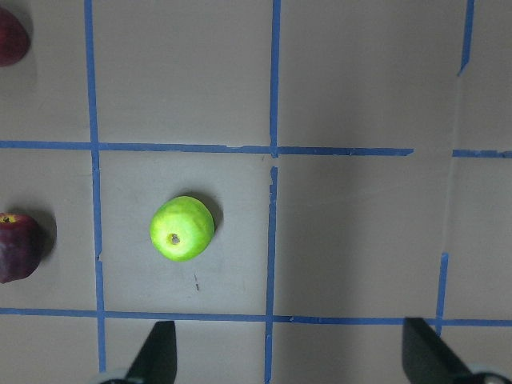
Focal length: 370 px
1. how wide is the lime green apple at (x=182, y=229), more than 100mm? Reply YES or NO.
NO
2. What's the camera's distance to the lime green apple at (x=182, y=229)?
44.6cm
